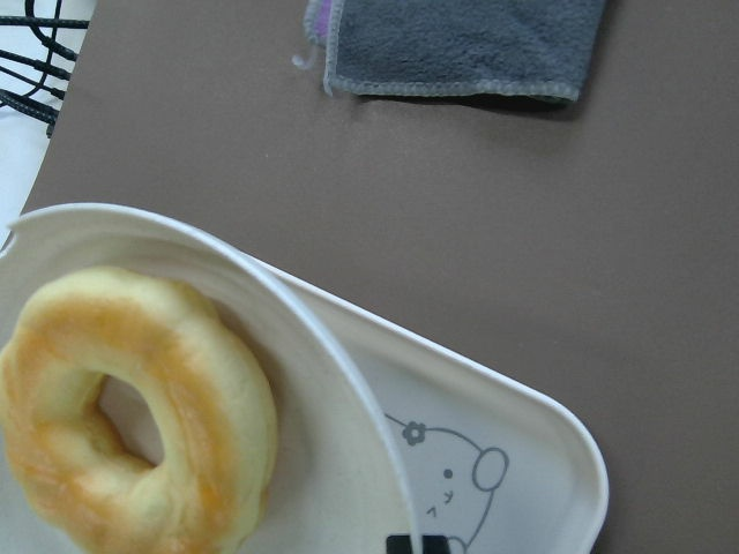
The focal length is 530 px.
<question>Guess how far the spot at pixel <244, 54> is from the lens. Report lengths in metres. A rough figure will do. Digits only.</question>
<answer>0.28</answer>
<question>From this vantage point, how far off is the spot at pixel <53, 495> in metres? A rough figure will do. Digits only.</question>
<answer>0.18</answer>
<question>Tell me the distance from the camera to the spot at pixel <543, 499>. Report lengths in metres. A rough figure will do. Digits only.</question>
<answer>0.21</answer>
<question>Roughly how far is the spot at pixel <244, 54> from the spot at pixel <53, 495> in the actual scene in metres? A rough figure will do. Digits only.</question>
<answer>0.22</answer>
